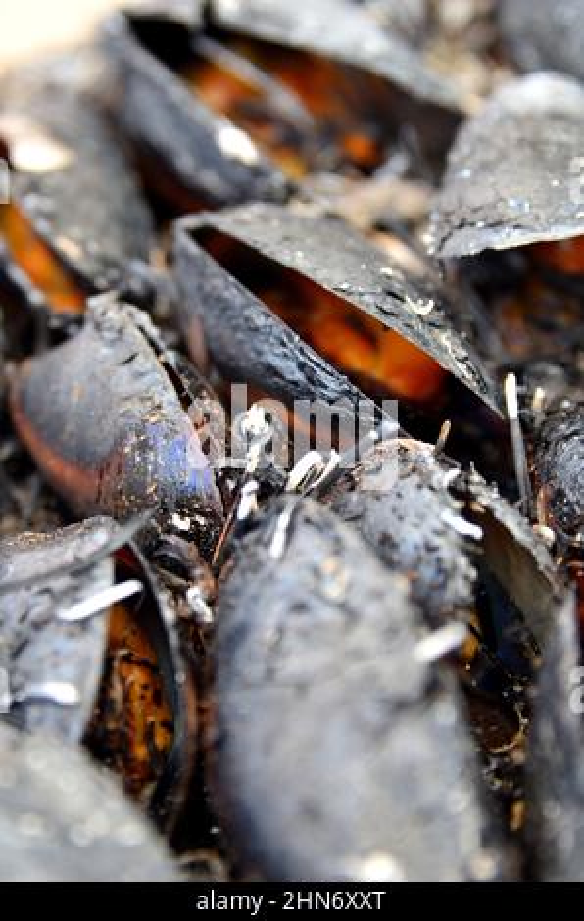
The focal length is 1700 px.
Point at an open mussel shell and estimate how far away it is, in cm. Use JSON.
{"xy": [336, 716], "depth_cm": 18.5}
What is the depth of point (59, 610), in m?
0.204
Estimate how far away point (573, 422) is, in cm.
23.8
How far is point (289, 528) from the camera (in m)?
0.202
